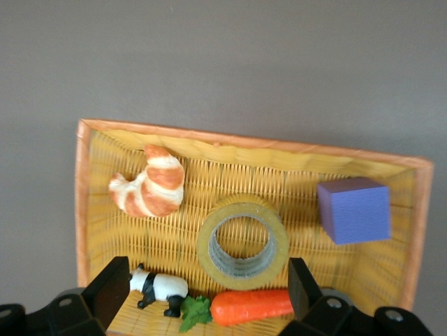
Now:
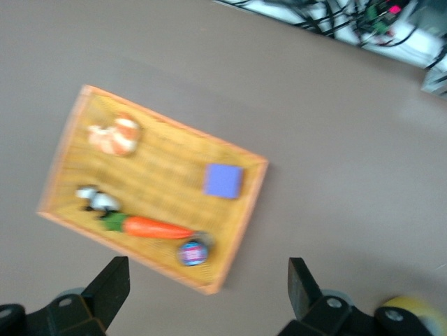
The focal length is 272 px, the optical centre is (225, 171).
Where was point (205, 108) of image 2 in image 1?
[278, 96]
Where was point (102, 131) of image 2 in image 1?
[127, 186]
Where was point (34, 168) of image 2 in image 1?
[41, 263]
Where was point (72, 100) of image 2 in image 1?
[60, 146]
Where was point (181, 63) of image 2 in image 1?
[216, 32]
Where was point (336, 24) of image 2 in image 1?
out of view
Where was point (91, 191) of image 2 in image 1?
[138, 279]
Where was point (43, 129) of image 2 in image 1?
[33, 204]
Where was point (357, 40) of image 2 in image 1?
out of view
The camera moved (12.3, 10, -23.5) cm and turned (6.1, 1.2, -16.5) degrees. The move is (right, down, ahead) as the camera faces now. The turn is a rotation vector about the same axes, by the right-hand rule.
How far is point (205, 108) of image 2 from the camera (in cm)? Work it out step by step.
Same point in image 1: (278, 96)
Lens distortion: small
Without the rotation = (278, 96) rotated by (-6.1, -1.2, 16.5) degrees = (286, 143)
Parallax in x = 286 - 205 = 81 px
Pixels from centre = 286 - 225 = 61 px
Depth = (focal length * move right - pixels from centre * move ahead) / parallax = (272 * 12.3 - 61 * (-23.5)) / 81 = (3345.6 - (-1433.5)) / 81 = 4779.1 / 81 = 59.0 cm
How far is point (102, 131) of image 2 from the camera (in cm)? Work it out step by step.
Same point in image 1: (127, 186)
Lens distortion: small
Without the rotation = (127, 186) rotated by (-6.1, -1.2, 16.5) degrees = (116, 185)
Parallax in y = 185 - 131 = 54 px
Pixels from centre = 185 - 171 = 14 px
Depth = (focal length * move down - pixels from centre * move ahead) / parallax = (272 * 10 - 14 * (-23.5)) / 54 = (2720 - (-329)) / 54 = 3049 / 54 = 56.5 cm
